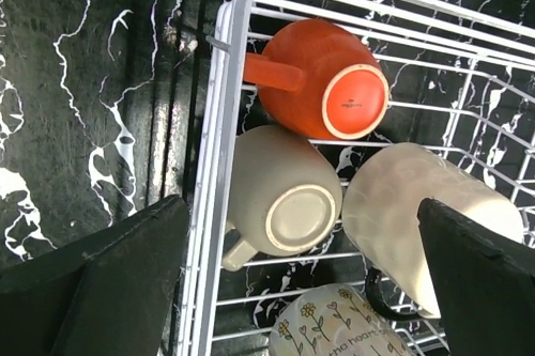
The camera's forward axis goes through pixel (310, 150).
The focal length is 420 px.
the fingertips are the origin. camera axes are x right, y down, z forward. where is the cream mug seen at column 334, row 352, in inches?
(0.7, 4.2, 4.4)
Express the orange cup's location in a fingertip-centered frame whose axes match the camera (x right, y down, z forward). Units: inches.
(0.3, -2.0, 1.7)
